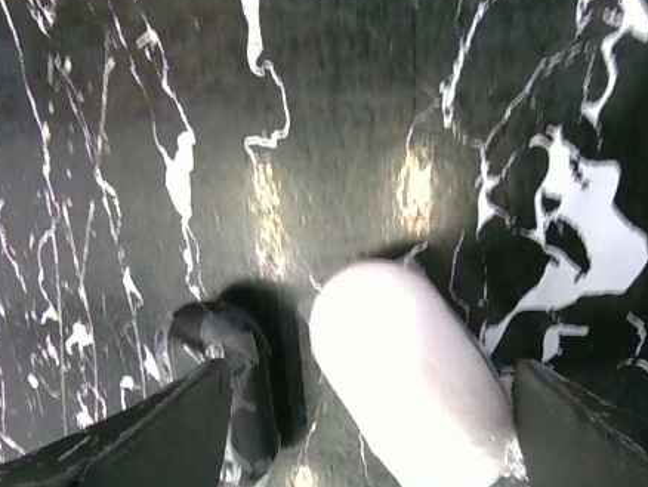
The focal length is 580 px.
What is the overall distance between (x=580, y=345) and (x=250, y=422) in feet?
0.332

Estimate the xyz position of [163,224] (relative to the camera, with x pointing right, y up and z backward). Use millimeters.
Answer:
(-54, 6, -204)

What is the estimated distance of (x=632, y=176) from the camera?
121mm

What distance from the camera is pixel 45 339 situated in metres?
0.266

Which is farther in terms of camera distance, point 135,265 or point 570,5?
point 135,265

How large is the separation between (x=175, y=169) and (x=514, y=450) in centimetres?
13.5

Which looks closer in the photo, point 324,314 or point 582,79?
point 582,79

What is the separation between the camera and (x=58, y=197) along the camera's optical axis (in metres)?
0.232

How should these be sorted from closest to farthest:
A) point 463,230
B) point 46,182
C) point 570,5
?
1. point 570,5
2. point 463,230
3. point 46,182

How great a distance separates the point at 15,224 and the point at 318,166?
0.155 metres

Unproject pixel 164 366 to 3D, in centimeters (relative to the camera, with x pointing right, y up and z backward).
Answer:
(-5.2, -4.1, -19.4)

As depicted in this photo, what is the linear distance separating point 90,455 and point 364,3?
11.6cm

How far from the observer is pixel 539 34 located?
12.5 centimetres

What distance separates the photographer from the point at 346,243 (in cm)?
16.5

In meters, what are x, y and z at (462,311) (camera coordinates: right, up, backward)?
(0.037, -0.018, -0.151)

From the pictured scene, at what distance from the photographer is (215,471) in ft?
0.431

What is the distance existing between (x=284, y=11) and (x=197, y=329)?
0.308 ft

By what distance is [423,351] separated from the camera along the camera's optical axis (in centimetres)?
13.9

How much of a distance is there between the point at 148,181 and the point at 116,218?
2.5cm

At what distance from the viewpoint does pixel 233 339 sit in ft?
0.574

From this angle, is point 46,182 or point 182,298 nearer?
point 182,298

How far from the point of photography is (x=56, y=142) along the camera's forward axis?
223 mm

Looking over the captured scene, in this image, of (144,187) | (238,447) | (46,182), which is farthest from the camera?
(46,182)
